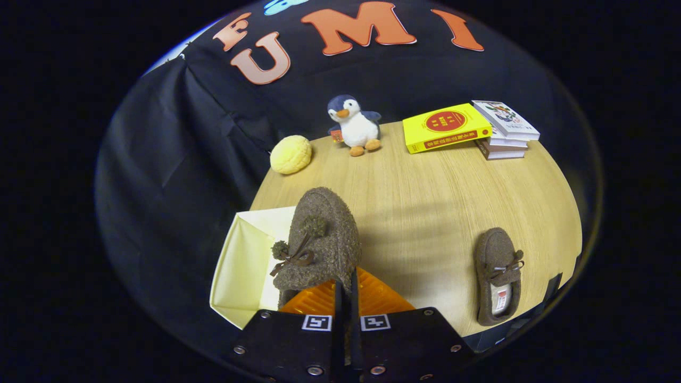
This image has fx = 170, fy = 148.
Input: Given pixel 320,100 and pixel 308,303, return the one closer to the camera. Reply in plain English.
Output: Pixel 308,303, I think.
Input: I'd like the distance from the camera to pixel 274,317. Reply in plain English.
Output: 61 mm or so.
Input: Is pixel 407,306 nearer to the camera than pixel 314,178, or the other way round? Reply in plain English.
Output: It's pixel 407,306.
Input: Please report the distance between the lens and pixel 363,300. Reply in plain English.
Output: 89 mm.
